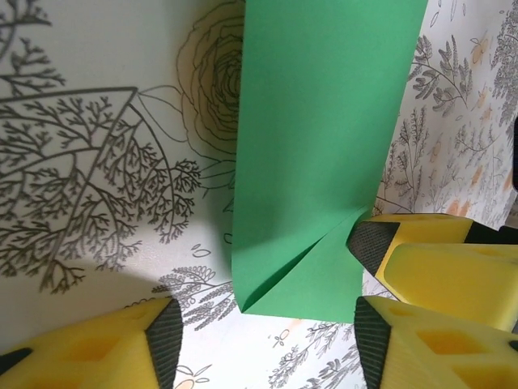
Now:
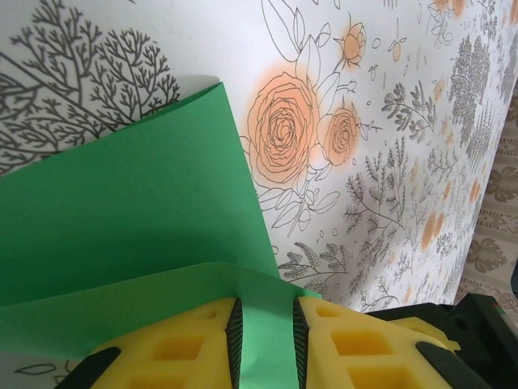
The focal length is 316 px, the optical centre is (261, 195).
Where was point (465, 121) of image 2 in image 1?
[510, 94]
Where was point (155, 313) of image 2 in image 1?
moved
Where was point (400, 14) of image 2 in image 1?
out of view
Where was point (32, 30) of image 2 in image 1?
out of view
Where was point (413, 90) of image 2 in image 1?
[442, 48]
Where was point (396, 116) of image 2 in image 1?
[415, 79]
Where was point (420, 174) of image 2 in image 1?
[443, 155]
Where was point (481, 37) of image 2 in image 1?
out of view
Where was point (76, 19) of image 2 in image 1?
out of view
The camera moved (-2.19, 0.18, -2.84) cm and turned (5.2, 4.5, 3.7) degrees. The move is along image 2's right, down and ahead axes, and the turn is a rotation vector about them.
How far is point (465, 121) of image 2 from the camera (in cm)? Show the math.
Same point in image 1: (510, 94)
Lens distortion: small
With the camera's turn undone = (510, 94) rotated by (-5.2, -4.5, -3.7) degrees = (461, 116)
Parallax in y = 116 - 121 = -5 px, too small to triangulate
Depth by eye ~ 32.7 cm
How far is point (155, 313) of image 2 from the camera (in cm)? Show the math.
Same point in image 1: it moved, so can't triangulate
Depth by eye ~ 7.4 cm
